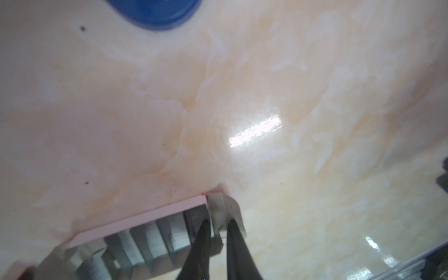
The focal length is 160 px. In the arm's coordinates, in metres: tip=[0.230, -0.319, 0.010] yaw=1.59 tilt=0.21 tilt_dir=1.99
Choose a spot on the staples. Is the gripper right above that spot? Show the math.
Staples: at (169, 232)
Going straight down, the gripper lands at: (217, 230)
Gap right in the image: about -0.026 m
Gap up in the image: about 0.004 m
Image right, in the arm's axes = (cos(yaw), sin(yaw)) = (cos(1.59), sin(1.59)) = (-0.019, 1.000)
Image up, in the arm's axes = (-sin(yaw), cos(yaw)) = (-1.000, -0.019)
Move = gap right * image right + gap up * image up = -0.026 * (-0.019, 1.000) + 0.004 * (-1.000, -0.019) = (-0.004, -0.026) m
New position = tip + move = (0.230, -0.319) + (-0.004, -0.026) = (0.226, -0.345) m
Length of the move = sqrt((-0.004)^2 + (-0.026)^2) = 0.026 m
Lined up (within 0.02 m)? 0.026 >= 0.02, so no
